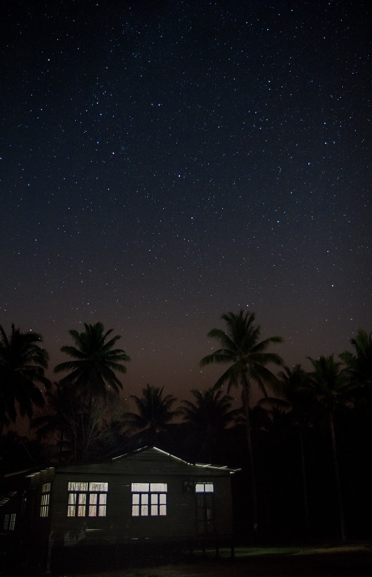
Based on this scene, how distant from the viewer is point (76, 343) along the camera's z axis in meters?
41.3

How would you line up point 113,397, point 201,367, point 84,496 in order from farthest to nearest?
point 113,397
point 201,367
point 84,496

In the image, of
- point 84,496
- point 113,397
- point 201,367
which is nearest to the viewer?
point 84,496

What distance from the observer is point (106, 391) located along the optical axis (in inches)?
1690

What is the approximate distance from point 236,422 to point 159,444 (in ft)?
34.2

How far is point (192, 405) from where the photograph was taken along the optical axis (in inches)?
2298

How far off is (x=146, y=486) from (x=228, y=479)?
189 inches

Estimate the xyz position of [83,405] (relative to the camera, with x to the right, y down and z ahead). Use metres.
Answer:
(-9.47, 10.83, 43.53)

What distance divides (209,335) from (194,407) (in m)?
23.2

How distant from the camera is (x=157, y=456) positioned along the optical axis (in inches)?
954

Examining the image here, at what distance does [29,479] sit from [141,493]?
658 centimetres

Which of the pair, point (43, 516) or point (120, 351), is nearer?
point (43, 516)

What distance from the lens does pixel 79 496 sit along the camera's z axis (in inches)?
874

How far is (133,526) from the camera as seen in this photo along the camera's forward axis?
22984mm

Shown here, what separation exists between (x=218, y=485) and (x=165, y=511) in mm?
3264

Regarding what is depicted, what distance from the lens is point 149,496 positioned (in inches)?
933

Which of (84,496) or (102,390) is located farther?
(102,390)

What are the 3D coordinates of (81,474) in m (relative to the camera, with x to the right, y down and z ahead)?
(-4.96, 8.87, 22.41)

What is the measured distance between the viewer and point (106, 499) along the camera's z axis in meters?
22.7

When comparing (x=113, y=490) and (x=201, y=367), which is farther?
(x=201, y=367)

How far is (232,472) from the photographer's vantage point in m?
26.0

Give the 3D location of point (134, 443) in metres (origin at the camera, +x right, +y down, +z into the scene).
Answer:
(-5.65, 17.09, 51.84)

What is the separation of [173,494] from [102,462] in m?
4.23
